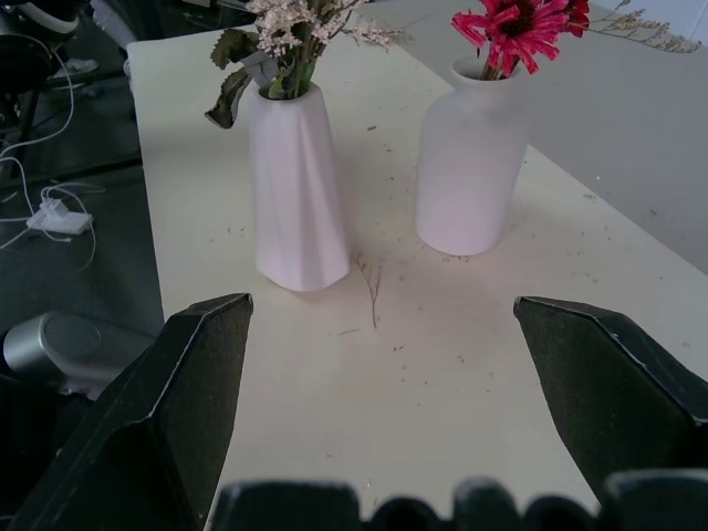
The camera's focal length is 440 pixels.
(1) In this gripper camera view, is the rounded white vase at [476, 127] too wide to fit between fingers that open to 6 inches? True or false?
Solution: False.
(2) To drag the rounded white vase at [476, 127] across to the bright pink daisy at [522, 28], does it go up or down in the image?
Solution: Up.
